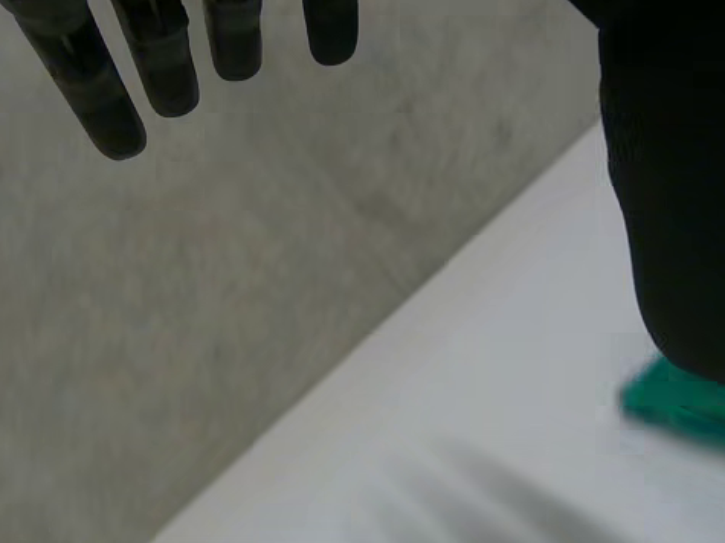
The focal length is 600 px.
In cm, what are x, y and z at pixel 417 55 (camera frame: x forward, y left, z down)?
(69.9, -6.3, -24.9)

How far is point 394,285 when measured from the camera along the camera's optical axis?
0.69 metres

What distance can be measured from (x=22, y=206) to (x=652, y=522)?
0.59 metres

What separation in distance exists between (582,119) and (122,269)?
22.67 inches

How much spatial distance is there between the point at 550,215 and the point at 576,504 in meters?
0.36

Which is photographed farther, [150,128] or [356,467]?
[150,128]

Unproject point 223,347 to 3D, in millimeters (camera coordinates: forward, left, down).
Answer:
(635, 148, 81)

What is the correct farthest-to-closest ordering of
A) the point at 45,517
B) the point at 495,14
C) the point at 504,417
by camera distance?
the point at 495,14
the point at 45,517
the point at 504,417

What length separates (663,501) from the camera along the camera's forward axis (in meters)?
0.26

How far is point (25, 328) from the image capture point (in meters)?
0.58

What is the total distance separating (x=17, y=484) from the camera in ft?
1.89

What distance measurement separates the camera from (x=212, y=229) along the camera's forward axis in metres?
0.63

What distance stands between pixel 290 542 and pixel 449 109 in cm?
50.6

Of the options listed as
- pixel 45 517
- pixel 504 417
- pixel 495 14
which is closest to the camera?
pixel 504 417

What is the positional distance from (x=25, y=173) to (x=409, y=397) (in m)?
0.43

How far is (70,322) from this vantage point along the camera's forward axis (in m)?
0.59

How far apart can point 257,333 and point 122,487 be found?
0.686 ft

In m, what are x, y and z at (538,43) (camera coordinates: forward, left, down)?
(0.745, -0.215, -0.280)

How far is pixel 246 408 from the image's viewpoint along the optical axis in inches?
25.23

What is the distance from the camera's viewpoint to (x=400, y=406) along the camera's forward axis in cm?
48.1

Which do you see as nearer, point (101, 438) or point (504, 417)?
point (504, 417)

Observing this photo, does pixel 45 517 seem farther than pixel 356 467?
Yes

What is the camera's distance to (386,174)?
2.258 ft
